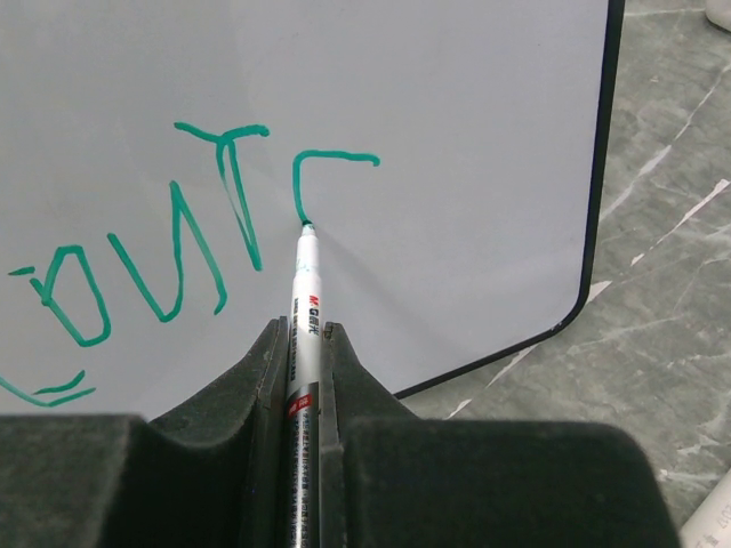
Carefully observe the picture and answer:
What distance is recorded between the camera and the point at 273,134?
0.535 feet

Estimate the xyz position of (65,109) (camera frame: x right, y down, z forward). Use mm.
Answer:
(-87, -48, 136)

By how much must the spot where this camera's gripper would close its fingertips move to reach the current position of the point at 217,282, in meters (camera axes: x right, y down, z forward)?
(-0.040, -0.015, 0.040)

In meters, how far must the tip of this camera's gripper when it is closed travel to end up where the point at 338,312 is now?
0.070

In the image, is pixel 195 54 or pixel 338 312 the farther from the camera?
pixel 338 312

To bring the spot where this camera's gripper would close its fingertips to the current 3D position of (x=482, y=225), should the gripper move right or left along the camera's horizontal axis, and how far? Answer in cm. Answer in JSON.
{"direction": "right", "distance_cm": 6.7}

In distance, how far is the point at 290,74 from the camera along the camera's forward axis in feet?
0.506

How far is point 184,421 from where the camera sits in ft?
0.243

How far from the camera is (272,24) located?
0.144m

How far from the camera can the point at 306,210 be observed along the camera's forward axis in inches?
7.24

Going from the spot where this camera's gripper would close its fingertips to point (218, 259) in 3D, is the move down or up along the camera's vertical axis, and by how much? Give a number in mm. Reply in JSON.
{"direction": "up", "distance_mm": 23}

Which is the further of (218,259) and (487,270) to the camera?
(487,270)

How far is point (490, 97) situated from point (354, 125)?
2.05 inches

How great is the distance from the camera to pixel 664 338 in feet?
0.993

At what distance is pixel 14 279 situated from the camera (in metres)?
0.158

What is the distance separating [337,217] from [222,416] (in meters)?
0.121

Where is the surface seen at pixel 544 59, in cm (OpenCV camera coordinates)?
(6.4, -7.7, 18.3)

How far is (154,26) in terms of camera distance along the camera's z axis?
13.4cm

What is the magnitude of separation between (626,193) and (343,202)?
0.773ft

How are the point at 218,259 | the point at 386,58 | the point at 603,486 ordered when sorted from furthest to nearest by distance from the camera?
the point at 218,259 → the point at 386,58 → the point at 603,486

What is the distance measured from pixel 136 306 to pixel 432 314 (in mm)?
133

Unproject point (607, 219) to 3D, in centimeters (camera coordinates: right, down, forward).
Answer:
(15.5, -3.5, 33.2)

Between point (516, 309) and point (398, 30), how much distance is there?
15.7 centimetres

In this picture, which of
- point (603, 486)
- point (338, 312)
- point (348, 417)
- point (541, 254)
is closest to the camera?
point (603, 486)

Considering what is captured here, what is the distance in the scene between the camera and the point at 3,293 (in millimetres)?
159

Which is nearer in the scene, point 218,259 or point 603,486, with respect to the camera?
point 603,486

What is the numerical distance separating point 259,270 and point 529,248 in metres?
0.126
